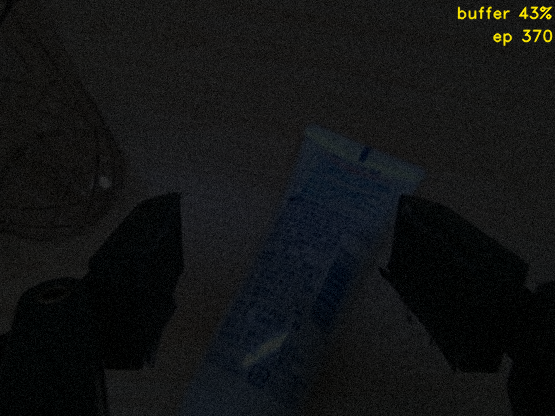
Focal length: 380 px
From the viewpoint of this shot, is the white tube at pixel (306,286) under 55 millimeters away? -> no
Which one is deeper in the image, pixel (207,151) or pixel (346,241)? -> pixel (207,151)
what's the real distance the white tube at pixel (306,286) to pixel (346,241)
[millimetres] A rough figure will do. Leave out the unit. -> 26
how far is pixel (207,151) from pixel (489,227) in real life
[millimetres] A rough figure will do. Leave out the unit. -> 143
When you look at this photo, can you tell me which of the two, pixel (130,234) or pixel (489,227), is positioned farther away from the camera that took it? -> pixel (489,227)
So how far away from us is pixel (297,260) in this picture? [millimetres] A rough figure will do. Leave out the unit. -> 140
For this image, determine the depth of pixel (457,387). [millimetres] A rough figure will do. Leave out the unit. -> 153
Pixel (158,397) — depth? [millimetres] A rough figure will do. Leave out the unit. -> 149
